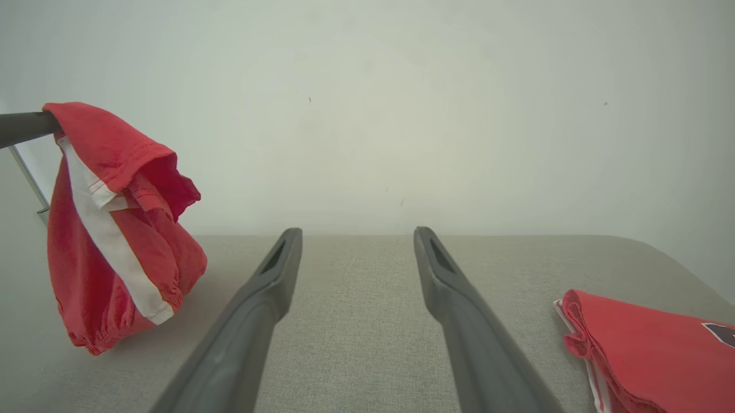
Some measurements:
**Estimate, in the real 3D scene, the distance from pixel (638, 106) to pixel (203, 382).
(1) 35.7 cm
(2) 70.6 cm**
(2)

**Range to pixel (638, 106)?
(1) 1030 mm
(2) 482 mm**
(2)

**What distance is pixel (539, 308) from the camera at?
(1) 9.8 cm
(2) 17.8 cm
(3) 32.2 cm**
(3)

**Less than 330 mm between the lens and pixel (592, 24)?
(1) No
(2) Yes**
(1)

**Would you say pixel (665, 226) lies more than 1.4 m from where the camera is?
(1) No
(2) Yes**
(1)

